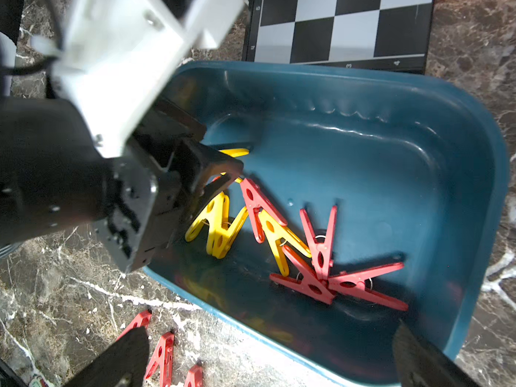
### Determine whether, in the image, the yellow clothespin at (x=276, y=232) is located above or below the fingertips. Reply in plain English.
The yellow clothespin at (x=276, y=232) appears above the fingertips in the image.

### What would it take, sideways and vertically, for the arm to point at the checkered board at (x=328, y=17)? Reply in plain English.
The alignment correction needed for the checkered board in the gripper frame is 4.4 cm to the right and 11.7 cm up.

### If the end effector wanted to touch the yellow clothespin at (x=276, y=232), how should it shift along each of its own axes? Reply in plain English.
The hand-frame displacement from the fingertips to the yellow clothespin at (x=276, y=232) is 0.5 cm to the right, 3.4 cm down and 11.7 cm forward.

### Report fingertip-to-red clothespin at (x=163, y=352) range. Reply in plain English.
The red clothespin at (x=163, y=352) sits 22.4 cm from the gripper's fingertips.

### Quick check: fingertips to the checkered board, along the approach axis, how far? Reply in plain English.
Only counting the approach direction, the checkered board is forward of the fingertip plane by 16.6 cm.

